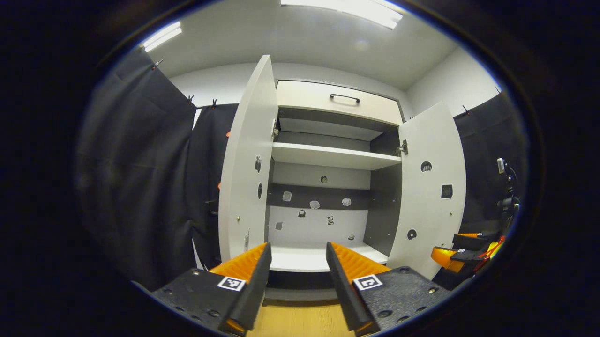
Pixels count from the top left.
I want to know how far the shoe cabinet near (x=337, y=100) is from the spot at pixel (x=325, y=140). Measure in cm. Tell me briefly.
Roughly 27.5cm in a straight line.
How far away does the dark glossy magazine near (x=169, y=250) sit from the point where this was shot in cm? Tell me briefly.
I can't answer that: there isn't a dark glossy magazine in the photo.
